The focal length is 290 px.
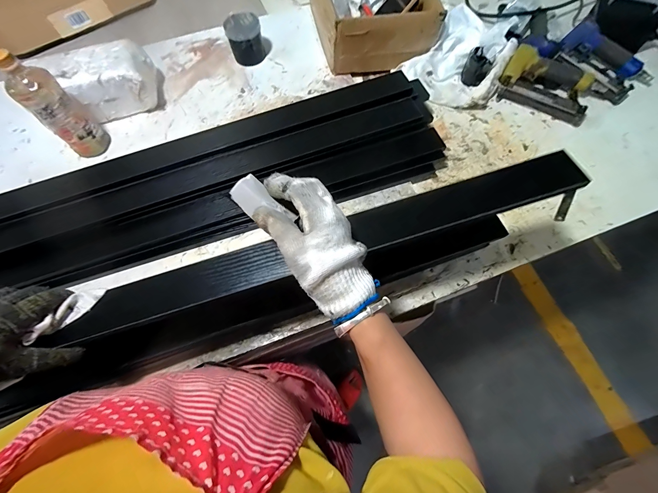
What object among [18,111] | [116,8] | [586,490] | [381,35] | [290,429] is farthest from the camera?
[586,490]

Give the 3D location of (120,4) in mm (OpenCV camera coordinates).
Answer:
(-607, -704, 857)

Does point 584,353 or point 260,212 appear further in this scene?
point 584,353

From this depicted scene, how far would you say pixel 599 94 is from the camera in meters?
0.682

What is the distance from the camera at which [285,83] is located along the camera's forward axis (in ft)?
2.369

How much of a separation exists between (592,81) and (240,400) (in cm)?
91.5

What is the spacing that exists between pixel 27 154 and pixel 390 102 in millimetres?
819

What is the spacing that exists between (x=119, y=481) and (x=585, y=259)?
5.936ft

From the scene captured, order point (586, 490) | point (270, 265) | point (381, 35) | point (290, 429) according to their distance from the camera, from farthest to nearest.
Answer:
point (586, 490), point (381, 35), point (270, 265), point (290, 429)

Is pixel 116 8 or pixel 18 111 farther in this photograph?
pixel 116 8

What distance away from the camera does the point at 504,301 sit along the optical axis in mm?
1361

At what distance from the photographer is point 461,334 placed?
139.9 centimetres

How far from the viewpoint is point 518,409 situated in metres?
1.179

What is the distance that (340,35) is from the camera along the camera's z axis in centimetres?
62.9

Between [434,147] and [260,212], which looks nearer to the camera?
[260,212]

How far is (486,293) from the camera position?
137.5 centimetres

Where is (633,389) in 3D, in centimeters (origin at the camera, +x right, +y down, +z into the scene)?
(139.3, 65.4, 134.8)

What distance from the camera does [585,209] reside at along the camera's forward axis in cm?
57.4

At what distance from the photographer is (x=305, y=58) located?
0.749 metres

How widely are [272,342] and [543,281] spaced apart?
150.4cm

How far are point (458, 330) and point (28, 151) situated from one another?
1.628 m

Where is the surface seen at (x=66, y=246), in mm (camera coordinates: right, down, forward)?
(-468, 0, 525)

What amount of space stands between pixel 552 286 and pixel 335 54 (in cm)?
148.5
